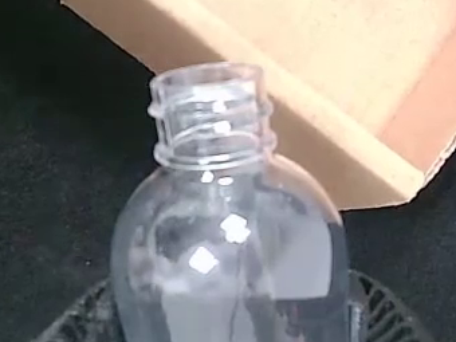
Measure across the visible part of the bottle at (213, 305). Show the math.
Actual span ≈ 4.2 cm
Edge pixels: (119, 308), (347, 303)
Apparent span = √((347 - 119)² + (308 - 303)²) = 228 px
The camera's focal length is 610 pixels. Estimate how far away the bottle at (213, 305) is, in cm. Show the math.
Depth = focal length × actual span / apparent span = 610 × 4.2 / 228 = 11.2 cm
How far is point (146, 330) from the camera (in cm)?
10.8
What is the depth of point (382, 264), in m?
0.193
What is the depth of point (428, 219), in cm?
19.7
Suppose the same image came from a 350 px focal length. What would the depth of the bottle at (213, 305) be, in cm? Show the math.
Depth = focal length × actual span / apparent span = 350 × 4.2 / 228 = 6.4 cm
